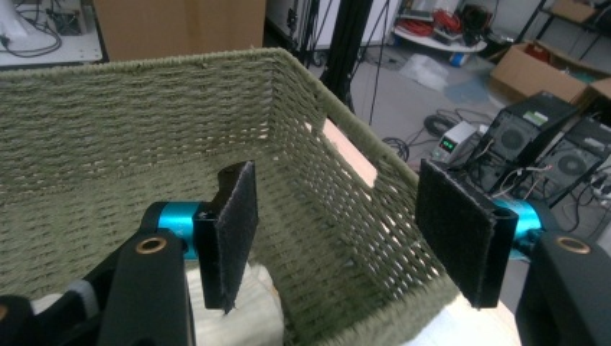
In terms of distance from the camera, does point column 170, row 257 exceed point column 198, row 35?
no
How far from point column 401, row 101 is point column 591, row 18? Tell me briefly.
1.42 m or so.
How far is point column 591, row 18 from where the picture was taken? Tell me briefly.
I'd estimate 2.04 m.
